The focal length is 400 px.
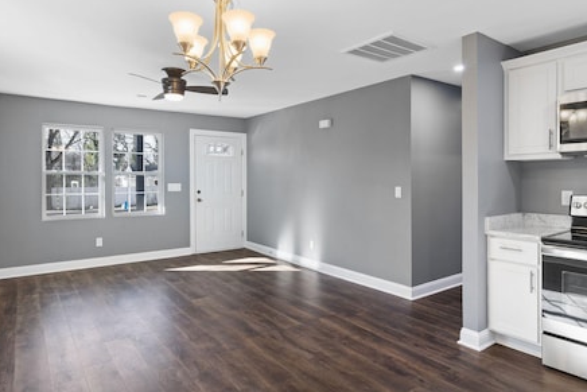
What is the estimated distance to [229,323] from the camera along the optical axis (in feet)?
12.2

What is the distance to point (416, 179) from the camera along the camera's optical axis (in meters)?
4.47

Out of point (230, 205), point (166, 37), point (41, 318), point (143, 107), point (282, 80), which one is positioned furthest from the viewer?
point (230, 205)

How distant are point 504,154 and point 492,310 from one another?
131 centimetres

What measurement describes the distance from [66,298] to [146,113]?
3.13 metres

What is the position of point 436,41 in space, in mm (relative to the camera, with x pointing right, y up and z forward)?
(1213, 1316, 3346)

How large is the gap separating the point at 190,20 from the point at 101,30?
4.55 ft

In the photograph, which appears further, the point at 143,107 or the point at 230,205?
the point at 230,205

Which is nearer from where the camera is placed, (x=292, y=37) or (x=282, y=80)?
(x=292, y=37)

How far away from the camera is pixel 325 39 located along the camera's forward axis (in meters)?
3.30

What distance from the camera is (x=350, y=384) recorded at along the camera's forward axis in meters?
2.66

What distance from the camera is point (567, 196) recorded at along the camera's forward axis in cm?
336

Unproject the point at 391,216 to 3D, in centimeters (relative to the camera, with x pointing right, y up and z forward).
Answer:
(114, -23, 467)

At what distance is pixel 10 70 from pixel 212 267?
351 cm

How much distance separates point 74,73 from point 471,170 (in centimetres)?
413

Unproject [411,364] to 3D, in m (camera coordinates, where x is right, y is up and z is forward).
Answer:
(0.86, -1.23, 2.96)

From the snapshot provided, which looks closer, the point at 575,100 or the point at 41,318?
the point at 575,100

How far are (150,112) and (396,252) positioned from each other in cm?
443

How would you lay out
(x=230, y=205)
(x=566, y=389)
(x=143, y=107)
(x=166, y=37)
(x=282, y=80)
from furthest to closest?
(x=230, y=205)
(x=143, y=107)
(x=282, y=80)
(x=166, y=37)
(x=566, y=389)

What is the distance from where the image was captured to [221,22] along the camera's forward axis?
2.36m

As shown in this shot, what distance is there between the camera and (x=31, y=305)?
422cm

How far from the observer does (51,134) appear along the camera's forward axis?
5690mm

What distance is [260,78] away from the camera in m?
4.51
